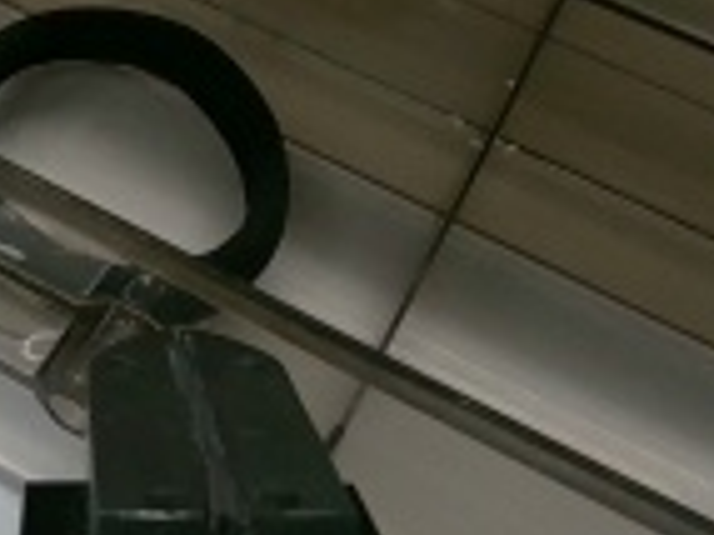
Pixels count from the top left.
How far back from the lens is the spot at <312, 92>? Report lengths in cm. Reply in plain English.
Relative to the camera, the spot at <312, 92> sits at a depth of 15.9 cm.
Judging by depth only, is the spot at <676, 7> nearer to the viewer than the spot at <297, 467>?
No.
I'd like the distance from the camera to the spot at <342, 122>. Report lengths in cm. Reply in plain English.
The spot at <342, 122> has a depth from the camera of 15.8 cm.
